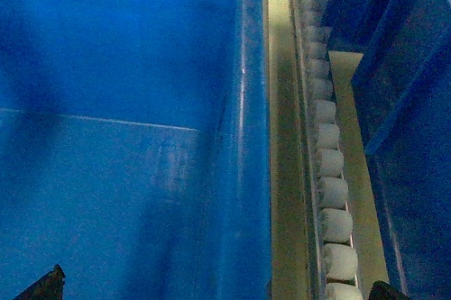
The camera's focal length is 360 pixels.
how far away is the blue crate at column 404, row 83 from the camera in this shot
Measure in millimetres. 320mm
Sideways move to line up with the blue crate at column 404, row 83, please. Measure in millimetres. right by 192mm
